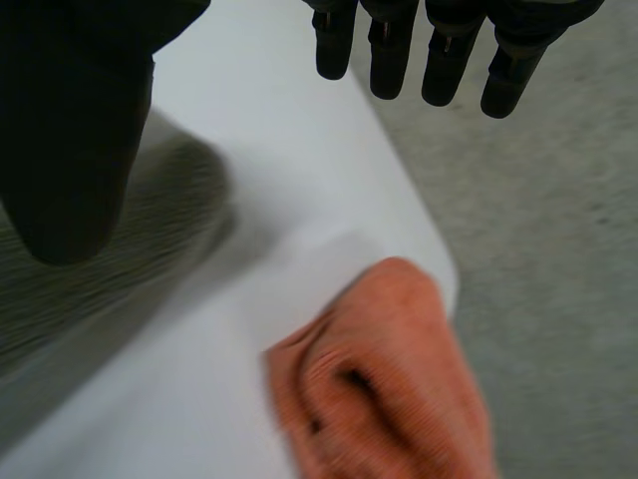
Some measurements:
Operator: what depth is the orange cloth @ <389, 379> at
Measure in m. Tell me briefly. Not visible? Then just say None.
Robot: Seen from the camera, the orange cloth @ <389, 379> lies at a depth of 0.201 m.
